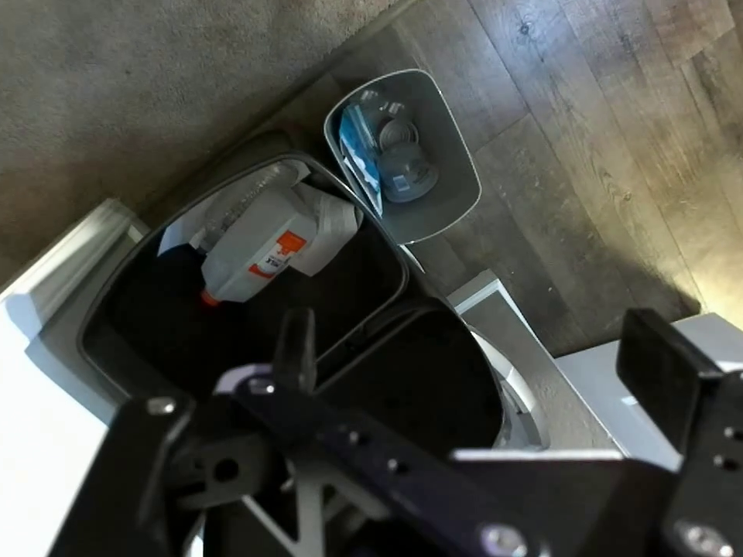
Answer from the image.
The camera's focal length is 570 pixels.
longest side of the bottle located at [274, 229]: 10.2 inches.
the bottle located at [274, 229] width, estimated: 4.7 inches.
